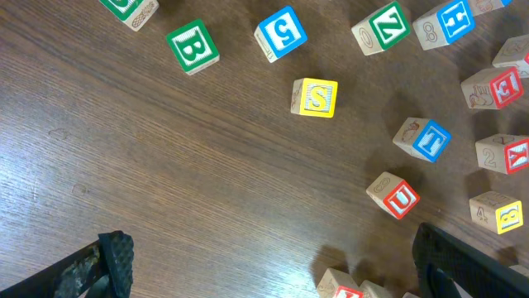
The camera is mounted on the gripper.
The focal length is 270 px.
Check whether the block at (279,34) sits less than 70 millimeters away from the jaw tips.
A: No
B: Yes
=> A
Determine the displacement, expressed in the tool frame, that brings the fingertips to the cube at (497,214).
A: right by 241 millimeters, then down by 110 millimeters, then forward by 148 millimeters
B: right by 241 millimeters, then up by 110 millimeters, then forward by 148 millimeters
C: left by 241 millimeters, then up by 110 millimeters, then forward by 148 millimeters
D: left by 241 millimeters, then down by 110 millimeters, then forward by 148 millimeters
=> A
